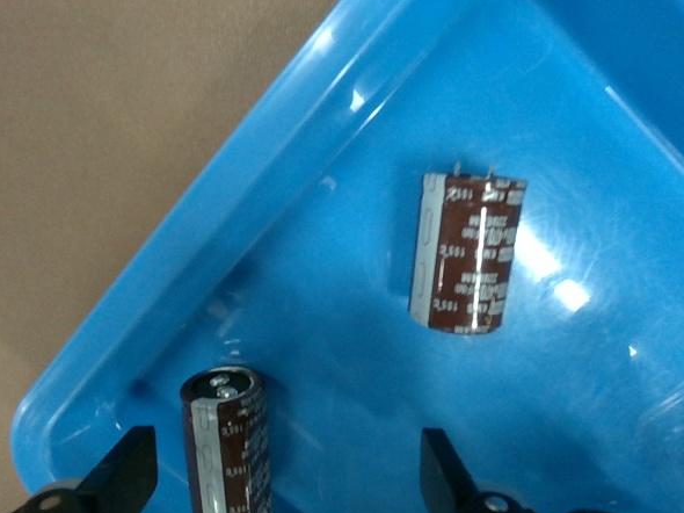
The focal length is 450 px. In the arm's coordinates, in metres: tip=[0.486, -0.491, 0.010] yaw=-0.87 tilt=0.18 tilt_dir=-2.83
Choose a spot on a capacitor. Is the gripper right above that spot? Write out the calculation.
Capacitor: pixel (224, 404)
Spot straight below the gripper: (293, 427)
Error right in the image ≈ -0.019 m
Error up in the image ≈ 0.026 m
Image right, in the arm's axes = (cos(yaw), sin(yaw)) = (cos(-0.87), sin(-0.87)) = (0.645, -0.764)
Image up, in the arm's axes = (-sin(yaw), cos(yaw)) = (0.764, 0.645)
Move = error right × image right + error up × image up = -0.019 × (0.645, -0.764) + 0.026 × (0.764, 0.645) = (0.008, 0.031) m
Target = tip + move = (0.486, -0.491) + (0.008, 0.031) = (0.494, -0.460) m
Length of the move = √(0.008² + 0.031²) = 0.032 m
Lined up (within 0.02 m)? 0.032 ≥ 0.02, so no
